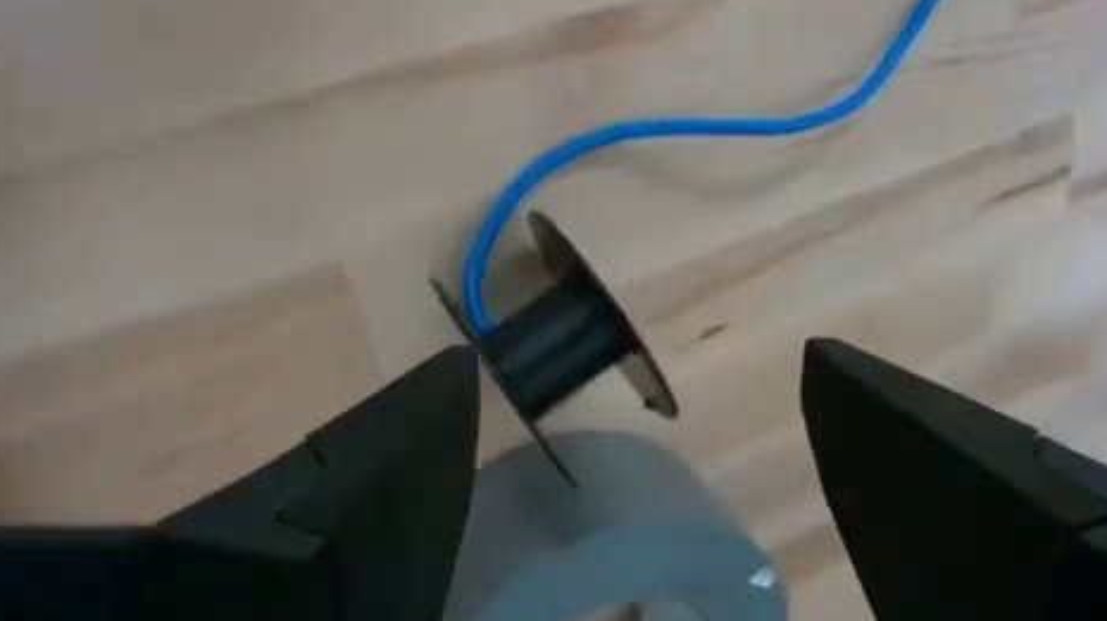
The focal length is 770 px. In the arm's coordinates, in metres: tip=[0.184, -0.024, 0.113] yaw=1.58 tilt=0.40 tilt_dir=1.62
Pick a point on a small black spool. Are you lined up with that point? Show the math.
Small black spool: pixel (560, 341)
Spot straight below the gripper: (423, 168)
Gap right in the image ≈ 0.025 m
Gap up in the image ≈ -0.040 m
Image right, in the arm's axes = (cos(yaw), sin(yaw)) = (cos(1.58), sin(1.58)) = (-0.009, 1.000)
Image up, in the arm's axes = (-sin(yaw), cos(yaw)) = (-1.000, -0.009)
Move = gap right × image right + gap up × image up = 0.025 × (-0.009, 1.000) + (-0.040) × (-1.000, -0.009) = (0.040, 0.025) m
Target = tip + move = (0.184, -0.024) + (0.040, 0.025) = (0.224, 0.001) m
Distance to move = √(0.040² + 0.025²) = 0.047 m
Lined up (within 0.02 m)? 0.047 ≥ 0.02, so no
